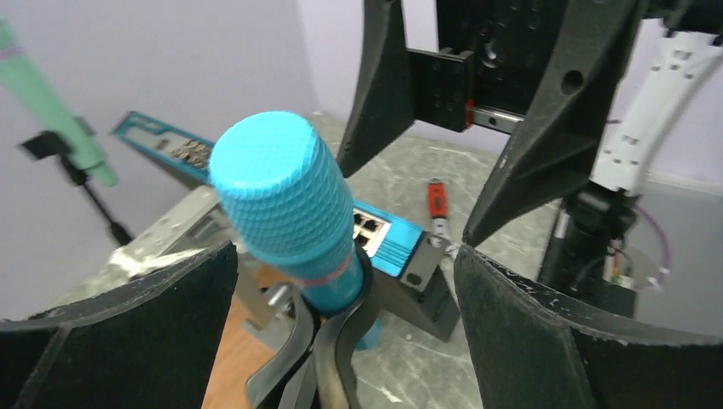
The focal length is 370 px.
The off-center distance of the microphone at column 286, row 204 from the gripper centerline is 0.6 in to the left.
